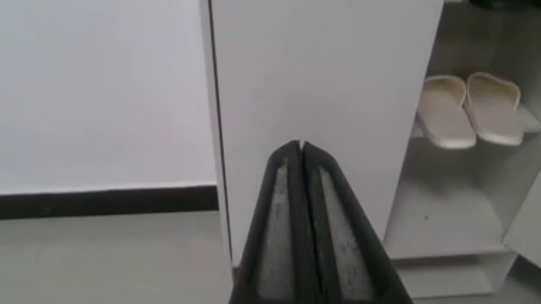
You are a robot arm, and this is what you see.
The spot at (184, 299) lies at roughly 76.3 centimeters from the camera.
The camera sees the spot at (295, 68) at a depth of 46.0 centimeters.
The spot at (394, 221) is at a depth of 73.6 centimeters.
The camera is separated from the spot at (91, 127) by 78.2 centimeters.
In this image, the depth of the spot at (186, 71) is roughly 73.0 centimeters.
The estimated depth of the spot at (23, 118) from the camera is 76.0 centimeters.
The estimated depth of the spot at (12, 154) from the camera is 80.3 centimeters.
